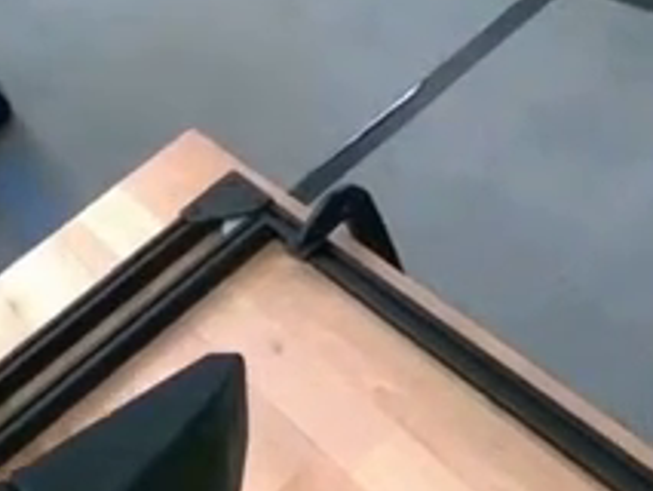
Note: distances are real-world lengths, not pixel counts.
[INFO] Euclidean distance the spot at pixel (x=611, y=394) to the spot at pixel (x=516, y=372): 1.01 metres
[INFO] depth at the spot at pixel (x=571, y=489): 0.60 metres
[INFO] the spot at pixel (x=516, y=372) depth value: 0.65 metres
